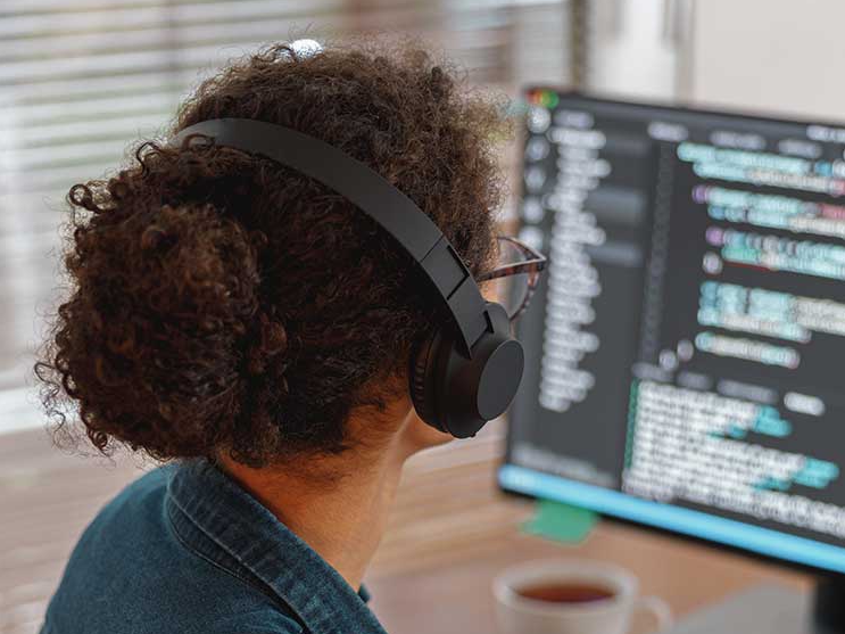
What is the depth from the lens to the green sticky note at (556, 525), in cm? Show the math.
Opposite edges: (529, 516), (592, 531)
Real size parallel to the image plane ≈ 5.9 cm
Apparent size = √((592 − 529)² + (531 − 516)²) = 65 px
Focal length ≈ 1740 px
Distance from the camera = focal length × real size ÷ apparent size = 1740 × 5.9 ÷ 65 = 157.9 cm
